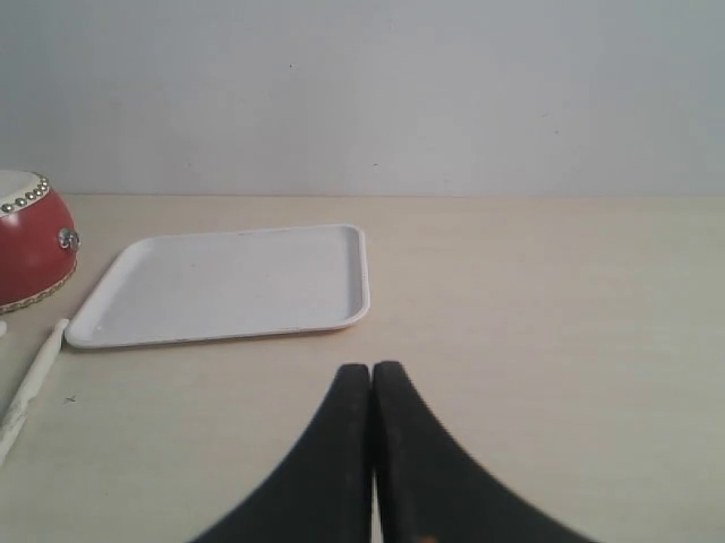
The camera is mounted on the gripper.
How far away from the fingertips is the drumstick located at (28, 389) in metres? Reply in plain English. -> Measured from the fingertips, the drumstick located at (28, 389) is 0.415 m away.
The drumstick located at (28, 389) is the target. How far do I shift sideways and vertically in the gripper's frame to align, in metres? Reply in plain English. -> Aligning the claw with the drumstick located at (28, 389) in gripper coordinates takes 0.255 m to the left and 0.181 m down.
